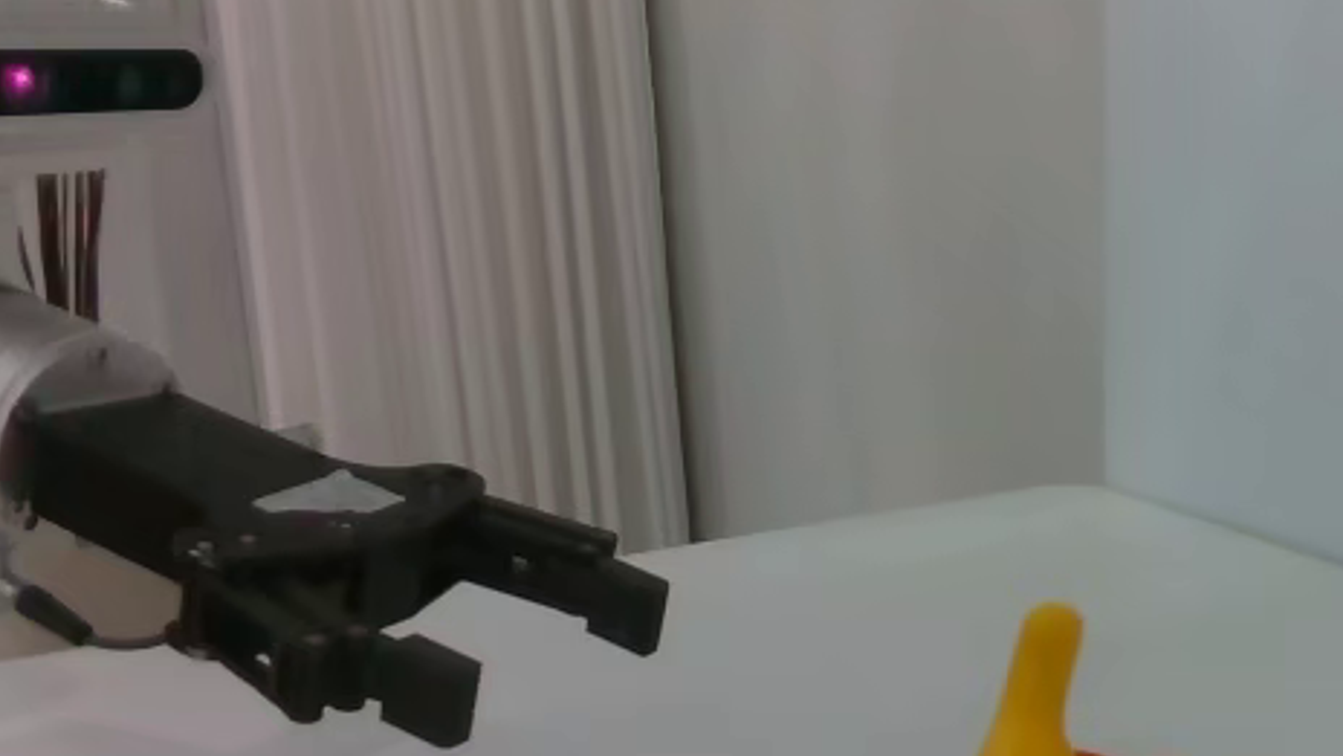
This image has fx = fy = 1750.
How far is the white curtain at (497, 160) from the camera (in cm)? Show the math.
Physical size: about 40.0 cm
Opposite edges: (239, 182), (654, 148)
Size in pixels = sqrt((654 - 239)^2 + (182 - 148)^2) = 416 px
Distance from the camera = focal length * physical size / size in pixels = 1750 * 40.0 / 416 = 168.3 cm
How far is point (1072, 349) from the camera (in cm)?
117.8
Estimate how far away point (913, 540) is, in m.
0.88
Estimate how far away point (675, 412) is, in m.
1.89
